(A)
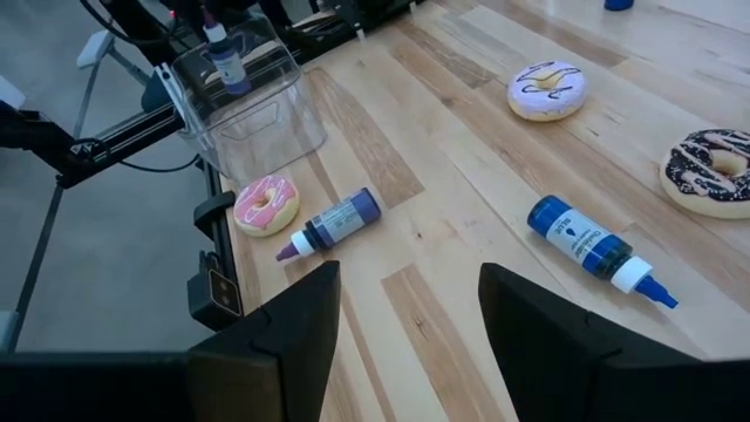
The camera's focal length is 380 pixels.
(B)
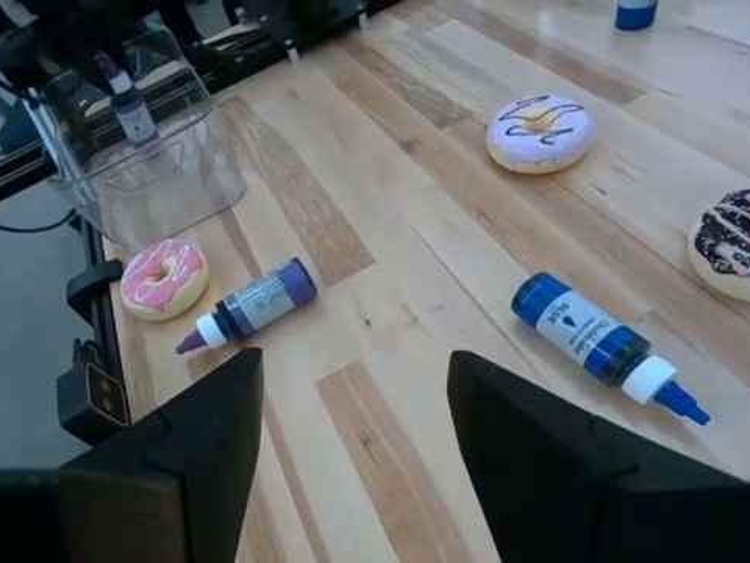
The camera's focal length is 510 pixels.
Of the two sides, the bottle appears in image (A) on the right.
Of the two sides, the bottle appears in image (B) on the right.
